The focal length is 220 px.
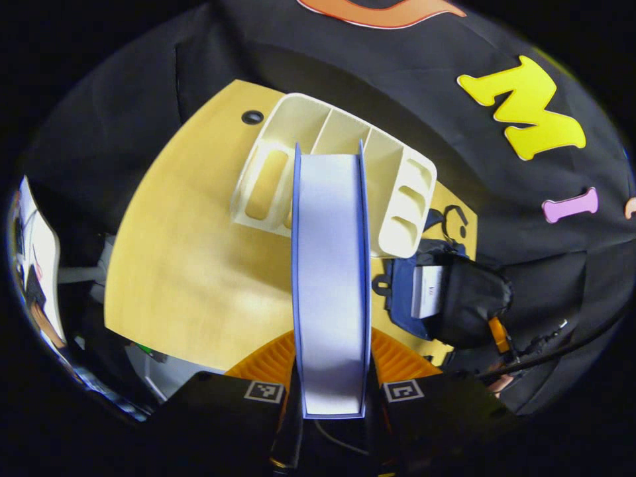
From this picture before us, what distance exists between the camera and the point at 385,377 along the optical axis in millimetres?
74

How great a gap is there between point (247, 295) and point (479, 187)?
31.05 inches

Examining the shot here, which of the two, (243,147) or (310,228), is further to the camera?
(243,147)

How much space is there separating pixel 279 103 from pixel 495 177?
0.653 meters

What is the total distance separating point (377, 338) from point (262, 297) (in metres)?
0.304

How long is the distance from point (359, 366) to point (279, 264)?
0.321 meters

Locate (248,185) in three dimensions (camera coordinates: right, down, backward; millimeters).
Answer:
(-137, -118, -386)

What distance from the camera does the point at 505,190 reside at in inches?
19.17

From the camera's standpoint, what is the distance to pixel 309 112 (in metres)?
0.298

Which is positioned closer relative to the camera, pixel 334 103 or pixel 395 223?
pixel 395 223

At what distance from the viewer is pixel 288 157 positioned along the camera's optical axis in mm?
423

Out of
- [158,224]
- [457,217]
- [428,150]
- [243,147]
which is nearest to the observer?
[158,224]

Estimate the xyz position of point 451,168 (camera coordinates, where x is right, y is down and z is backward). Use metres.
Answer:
(0.415, -0.255, -0.531)

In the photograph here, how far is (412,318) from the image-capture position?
0.526 meters

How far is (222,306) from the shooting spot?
1.141 ft

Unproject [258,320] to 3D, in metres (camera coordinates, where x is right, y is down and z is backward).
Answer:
(-0.118, 0.180, -0.368)

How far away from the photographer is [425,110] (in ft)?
1.187

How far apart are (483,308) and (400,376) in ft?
1.758

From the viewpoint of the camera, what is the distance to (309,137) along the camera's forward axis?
361mm

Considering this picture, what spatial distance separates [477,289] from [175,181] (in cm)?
77.6

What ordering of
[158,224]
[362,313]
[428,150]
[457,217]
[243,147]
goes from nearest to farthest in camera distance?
[362,313] < [158,224] < [243,147] < [428,150] < [457,217]

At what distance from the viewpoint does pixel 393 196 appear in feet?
1.090

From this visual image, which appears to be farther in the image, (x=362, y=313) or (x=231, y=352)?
(x=231, y=352)
